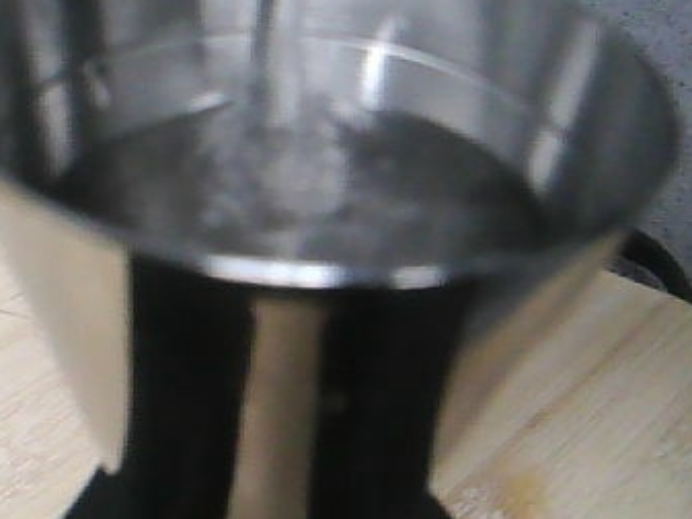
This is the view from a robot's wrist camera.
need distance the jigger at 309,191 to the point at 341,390 3.7 cm
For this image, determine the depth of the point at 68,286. 6.5 cm
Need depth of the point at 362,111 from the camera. 9.9 cm
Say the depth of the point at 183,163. 9.7 cm
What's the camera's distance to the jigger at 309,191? 9.7 cm
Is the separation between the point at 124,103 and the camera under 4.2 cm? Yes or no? no
